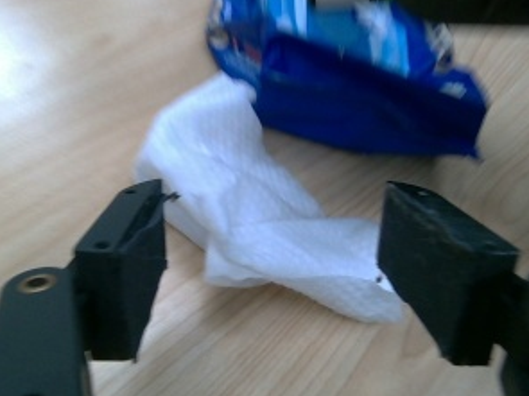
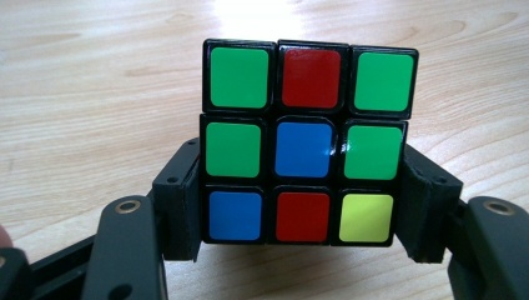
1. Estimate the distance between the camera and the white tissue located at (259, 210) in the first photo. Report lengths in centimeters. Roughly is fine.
15 cm
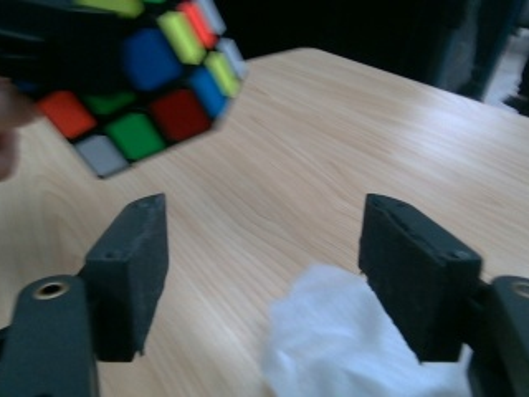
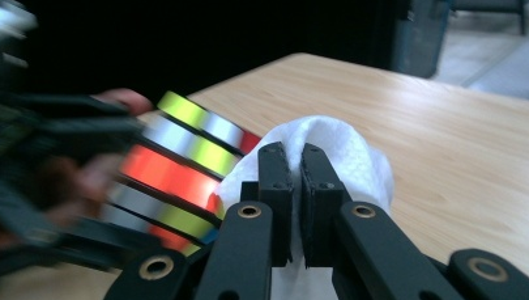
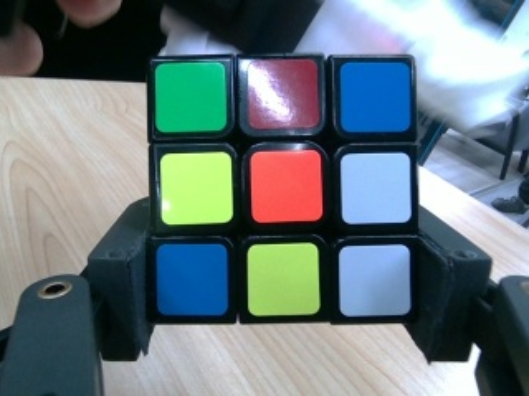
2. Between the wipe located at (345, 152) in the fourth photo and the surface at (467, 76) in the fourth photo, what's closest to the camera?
The wipe located at (345, 152) in the fourth photo
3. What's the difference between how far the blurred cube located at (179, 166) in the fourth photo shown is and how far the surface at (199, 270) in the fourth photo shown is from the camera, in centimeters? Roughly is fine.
8 cm
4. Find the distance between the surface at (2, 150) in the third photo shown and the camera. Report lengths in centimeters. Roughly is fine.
16 cm
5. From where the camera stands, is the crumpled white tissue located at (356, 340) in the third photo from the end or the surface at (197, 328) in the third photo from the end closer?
The crumpled white tissue located at (356, 340) in the third photo from the end
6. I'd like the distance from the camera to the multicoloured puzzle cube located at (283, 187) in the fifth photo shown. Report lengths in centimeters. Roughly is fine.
8 cm
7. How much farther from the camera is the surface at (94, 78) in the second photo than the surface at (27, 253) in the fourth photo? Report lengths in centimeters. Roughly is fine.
6 cm
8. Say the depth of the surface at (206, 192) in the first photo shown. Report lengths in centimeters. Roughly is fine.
13 cm
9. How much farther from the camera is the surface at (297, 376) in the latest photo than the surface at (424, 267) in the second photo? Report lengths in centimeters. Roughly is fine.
7 cm
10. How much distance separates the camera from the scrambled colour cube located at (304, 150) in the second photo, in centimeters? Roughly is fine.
8 cm
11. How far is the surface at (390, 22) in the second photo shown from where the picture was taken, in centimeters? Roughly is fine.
21 cm
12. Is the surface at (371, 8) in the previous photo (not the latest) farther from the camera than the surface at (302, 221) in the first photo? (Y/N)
Y
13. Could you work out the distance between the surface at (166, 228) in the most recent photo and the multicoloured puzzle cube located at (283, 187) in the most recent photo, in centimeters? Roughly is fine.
3 cm
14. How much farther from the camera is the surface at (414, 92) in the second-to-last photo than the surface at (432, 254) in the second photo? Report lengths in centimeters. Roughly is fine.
36 cm
